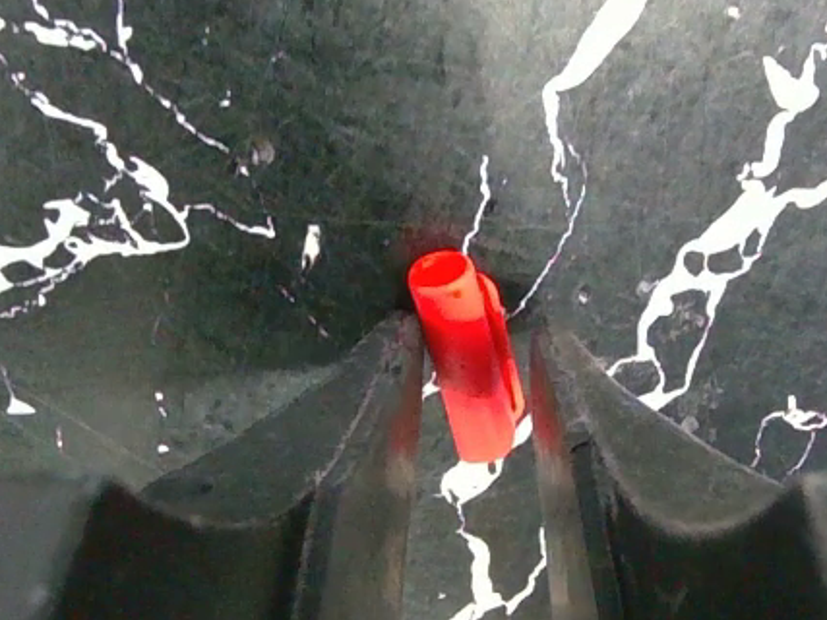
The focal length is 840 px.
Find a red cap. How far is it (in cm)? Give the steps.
Location: (456, 297)
Edge pixels: (434, 365), (508, 343)
Span in pixels = sqrt((508 - 434)**2 + (365 - 343)**2) = 77 px
Physical span ~ 1.3 cm
Depth = focal length * physical span / span in pixels = 840 * 1.3 / 77 = 14.2 cm
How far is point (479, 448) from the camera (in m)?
0.155
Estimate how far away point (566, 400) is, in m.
0.102
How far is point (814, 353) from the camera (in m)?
0.178
